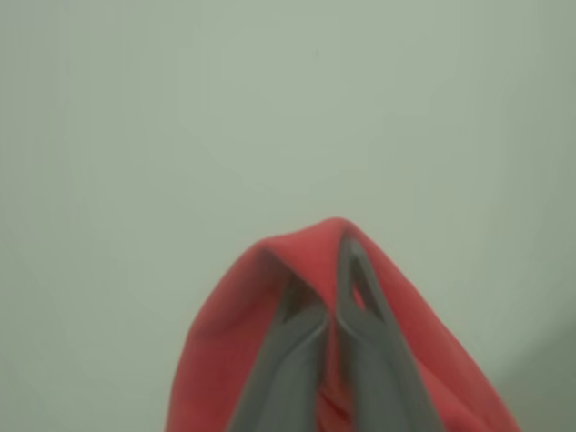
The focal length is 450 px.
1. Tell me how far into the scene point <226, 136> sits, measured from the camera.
approximately 22.4 inches
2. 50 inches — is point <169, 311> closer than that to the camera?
yes
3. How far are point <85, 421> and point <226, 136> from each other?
approximately 14.2 inches
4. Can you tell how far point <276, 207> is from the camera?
approximately 23.7 inches
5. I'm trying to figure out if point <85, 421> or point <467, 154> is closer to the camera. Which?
point <85, 421>
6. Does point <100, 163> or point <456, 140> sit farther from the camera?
point <456, 140>
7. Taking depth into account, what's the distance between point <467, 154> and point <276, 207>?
approximately 12.9 inches
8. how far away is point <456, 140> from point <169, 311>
approximately 19.6 inches
